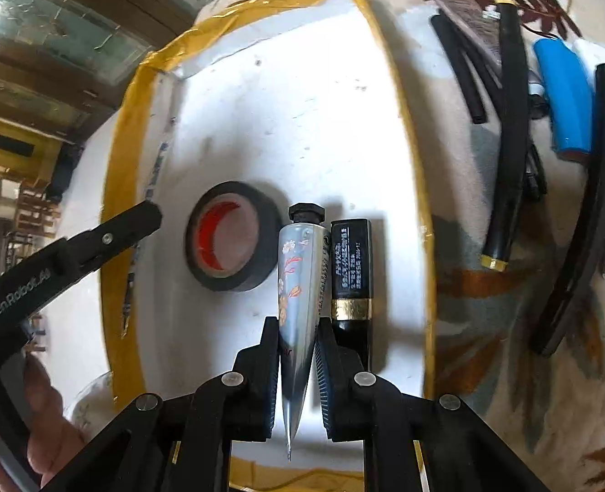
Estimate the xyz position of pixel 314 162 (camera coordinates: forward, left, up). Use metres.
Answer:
(0.148, -0.006, 0.045)

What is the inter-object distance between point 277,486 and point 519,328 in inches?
5.09

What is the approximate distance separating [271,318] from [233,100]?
0.512 feet

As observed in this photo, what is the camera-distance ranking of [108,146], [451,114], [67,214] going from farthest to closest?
[67,214] → [108,146] → [451,114]

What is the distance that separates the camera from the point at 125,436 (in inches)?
1.88

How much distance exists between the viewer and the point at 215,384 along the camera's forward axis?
0.234 feet

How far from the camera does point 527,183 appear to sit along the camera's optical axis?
9.5cm

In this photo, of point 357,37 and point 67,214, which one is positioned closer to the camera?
point 357,37

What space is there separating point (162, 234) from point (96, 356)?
147.9 cm

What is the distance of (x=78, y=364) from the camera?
1258 mm

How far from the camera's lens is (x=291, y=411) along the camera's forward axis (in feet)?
0.320

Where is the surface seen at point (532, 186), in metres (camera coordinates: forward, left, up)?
(0.094, -0.105, 0.029)

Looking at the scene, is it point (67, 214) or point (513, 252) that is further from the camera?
point (67, 214)

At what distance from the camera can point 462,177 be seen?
0.380 feet

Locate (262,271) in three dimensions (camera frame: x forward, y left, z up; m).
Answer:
(0.141, 0.020, -0.013)

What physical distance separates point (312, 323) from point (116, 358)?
141 mm

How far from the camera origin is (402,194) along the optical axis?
125mm

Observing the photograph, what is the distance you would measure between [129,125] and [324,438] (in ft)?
0.810

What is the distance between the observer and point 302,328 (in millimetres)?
103

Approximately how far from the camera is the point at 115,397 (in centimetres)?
13.7

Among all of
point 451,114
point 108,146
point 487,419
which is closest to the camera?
point 487,419

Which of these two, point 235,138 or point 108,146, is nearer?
point 235,138

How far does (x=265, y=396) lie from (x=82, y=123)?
7.910 ft
